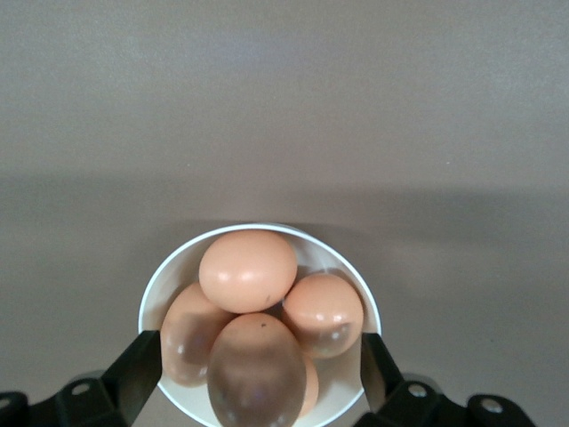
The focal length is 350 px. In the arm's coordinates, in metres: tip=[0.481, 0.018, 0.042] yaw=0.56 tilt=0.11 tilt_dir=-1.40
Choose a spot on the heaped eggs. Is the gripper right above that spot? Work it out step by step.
Heaped eggs: pixel (257, 334)
Where the gripper would land: (264, 340)
Error right in the image ≈ -0.001 m
Error up in the image ≈ 0.010 m
Image right, in the arm's axes = (cos(yaw), sin(yaw)) = (cos(0.56), sin(0.56)) = (0.847, 0.531)
Image up, in the arm's axes = (-sin(yaw), cos(yaw)) = (-0.531, 0.847)
Move = error right × image right + error up × image up = -0.001 × (0.847, 0.531) + 0.010 × (-0.531, 0.847) = (-0.006, 0.008) m
Goal = tip + move = (0.481, 0.018) + (-0.006, 0.008) = (0.475, 0.026) m
Length of the move = √((-0.006)² + 0.008²) = 0.010 m
Lined up (within 0.02 m)? 0.010 < 0.02, so yes
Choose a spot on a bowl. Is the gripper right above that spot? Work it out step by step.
Bowl: pixel (169, 276)
Where the gripper would land: (264, 340)
Error right in the image ≈ -0.048 m
Error up in the image ≈ 0.027 m
Image right, in the arm's axes = (cos(yaw), sin(yaw)) = (cos(0.56), sin(0.56)) = (0.847, 0.531)
Image up, in the arm's axes = (-sin(yaw), cos(yaw)) = (-0.531, 0.847)
Move = error right × image right + error up × image up = -0.048 × (0.847, 0.531) + 0.027 × (-0.531, 0.847) = (-0.055, -0.003) m
Goal = tip + move = (0.481, 0.018) + (-0.055, -0.003) = (0.426, 0.015) m
Length of the move = √((-0.055)² + (-0.003)²) = 0.055 m
Lined up (within 0.02 m)? 0.055 ≥ 0.02, so no
